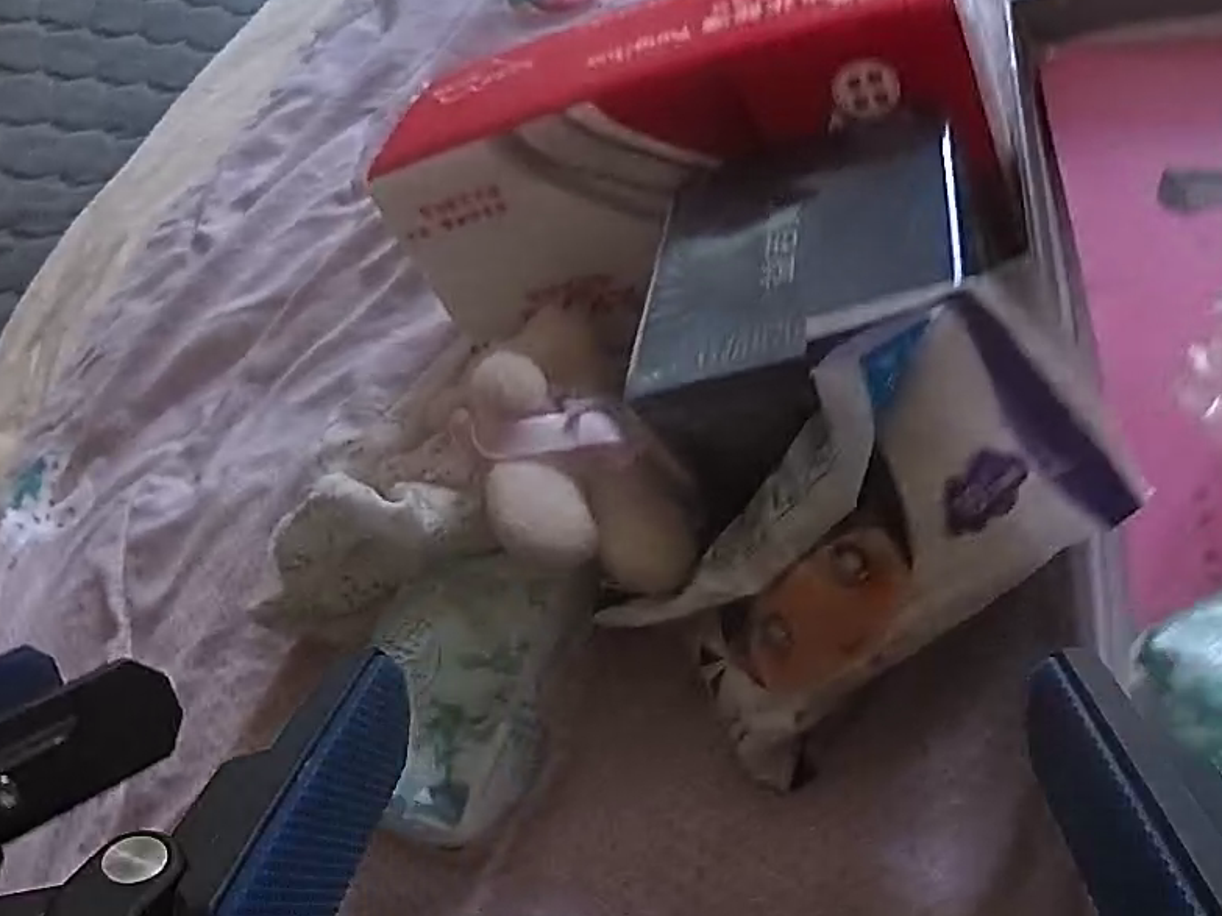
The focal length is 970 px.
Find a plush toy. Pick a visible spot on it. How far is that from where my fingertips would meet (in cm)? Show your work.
Where the fingertips would meet: at (734, 668), depth ≈ 12.9 cm
Plush toy: at (575, 478), depth ≈ 21.2 cm
Ahead = object depth − fingertip depth = 21.2 − 12.9 = 8.3 cm
Right of the fingertips ≈ -3.5 cm
Down from the fingertips ≈ -2.0 cm
Distance = √(ahead² + right² + down²) = √(8.3² + (-3.5)² + (-2.0)²) = 9.2 cm
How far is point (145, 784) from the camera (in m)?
0.26
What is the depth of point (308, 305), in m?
0.38
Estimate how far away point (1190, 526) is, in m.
0.19
